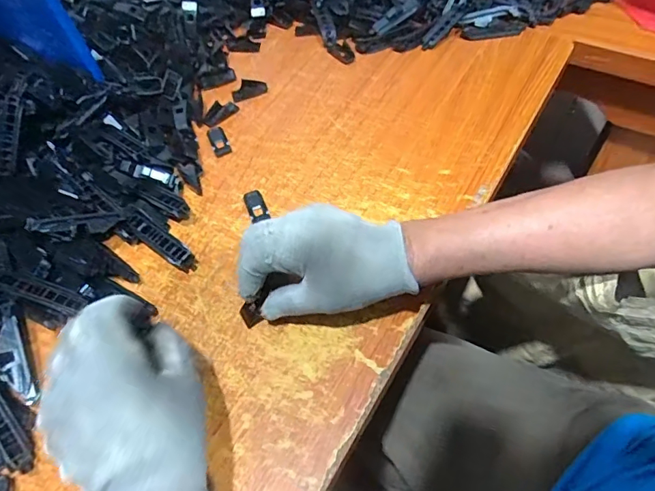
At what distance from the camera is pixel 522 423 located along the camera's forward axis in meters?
0.42

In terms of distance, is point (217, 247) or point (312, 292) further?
point (217, 247)

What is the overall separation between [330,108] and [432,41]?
15.8cm

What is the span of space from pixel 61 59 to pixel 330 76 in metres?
0.30

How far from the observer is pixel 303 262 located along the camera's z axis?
0.34 m

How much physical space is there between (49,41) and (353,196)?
0.37 m

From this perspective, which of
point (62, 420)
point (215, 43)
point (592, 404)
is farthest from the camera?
point (215, 43)

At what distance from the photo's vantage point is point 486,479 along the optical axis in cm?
41.4

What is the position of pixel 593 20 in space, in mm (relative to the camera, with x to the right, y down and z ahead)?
(322, -272, 572)

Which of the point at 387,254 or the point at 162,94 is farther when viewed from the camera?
the point at 162,94

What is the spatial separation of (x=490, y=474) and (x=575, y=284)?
0.597ft

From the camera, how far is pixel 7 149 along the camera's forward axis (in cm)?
45.0

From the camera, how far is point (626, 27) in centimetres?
56.2

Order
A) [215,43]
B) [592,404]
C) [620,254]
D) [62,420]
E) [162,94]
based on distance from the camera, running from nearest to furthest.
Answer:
1. [62,420]
2. [620,254]
3. [592,404]
4. [162,94]
5. [215,43]

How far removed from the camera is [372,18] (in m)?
0.58

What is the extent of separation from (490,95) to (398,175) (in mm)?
154

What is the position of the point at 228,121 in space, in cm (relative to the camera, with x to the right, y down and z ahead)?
(-11.1, -13.9, 53.0)

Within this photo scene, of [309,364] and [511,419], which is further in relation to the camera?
[511,419]

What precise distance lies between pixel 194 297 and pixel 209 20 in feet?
1.26

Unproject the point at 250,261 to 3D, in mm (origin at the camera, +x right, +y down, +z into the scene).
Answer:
(-57, 12, 346)

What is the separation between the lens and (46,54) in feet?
1.72

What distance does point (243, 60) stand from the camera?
1.919 ft

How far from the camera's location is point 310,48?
59.2 centimetres
